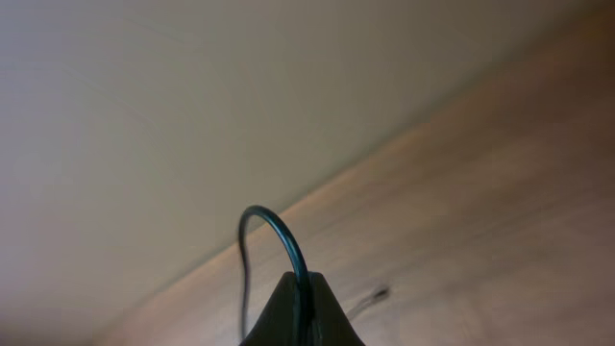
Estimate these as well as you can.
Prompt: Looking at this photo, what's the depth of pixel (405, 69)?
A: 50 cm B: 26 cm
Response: A

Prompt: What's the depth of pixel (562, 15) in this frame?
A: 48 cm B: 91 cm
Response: A

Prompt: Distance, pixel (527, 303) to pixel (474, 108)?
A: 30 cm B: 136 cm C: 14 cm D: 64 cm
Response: A

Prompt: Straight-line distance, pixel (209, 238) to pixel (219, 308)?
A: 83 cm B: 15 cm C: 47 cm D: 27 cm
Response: B

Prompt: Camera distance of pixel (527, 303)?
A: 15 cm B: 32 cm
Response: B

